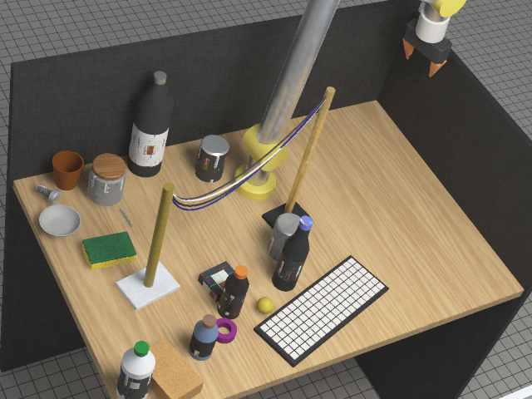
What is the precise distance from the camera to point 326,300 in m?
2.387

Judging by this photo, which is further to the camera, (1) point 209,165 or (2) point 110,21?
(2) point 110,21

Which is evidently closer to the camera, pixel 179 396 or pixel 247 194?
pixel 179 396

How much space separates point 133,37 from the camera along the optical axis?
4.274 m

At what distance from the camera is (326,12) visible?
2182 mm

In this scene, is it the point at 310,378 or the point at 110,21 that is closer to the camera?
the point at 310,378

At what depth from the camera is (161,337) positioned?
2236 mm

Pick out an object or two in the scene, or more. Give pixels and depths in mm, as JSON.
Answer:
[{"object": "box", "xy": [173, 374], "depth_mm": 2129}, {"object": "jar", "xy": [106, 179], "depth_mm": 2382}]

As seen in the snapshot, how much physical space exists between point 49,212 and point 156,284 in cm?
32.2

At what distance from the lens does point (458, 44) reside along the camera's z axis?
4.757m

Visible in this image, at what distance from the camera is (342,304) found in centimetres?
239.1

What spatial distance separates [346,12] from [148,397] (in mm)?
1114

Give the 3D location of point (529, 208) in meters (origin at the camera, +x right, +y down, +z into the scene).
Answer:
(0.660, 0.022, 2.486)

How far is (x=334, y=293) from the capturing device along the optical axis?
2.408 meters

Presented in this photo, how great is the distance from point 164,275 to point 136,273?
0.064m

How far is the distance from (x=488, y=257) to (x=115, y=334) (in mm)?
1018

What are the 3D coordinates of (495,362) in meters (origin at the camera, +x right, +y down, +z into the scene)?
(0.816, 0.577, 3.531)

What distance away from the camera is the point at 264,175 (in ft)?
8.337
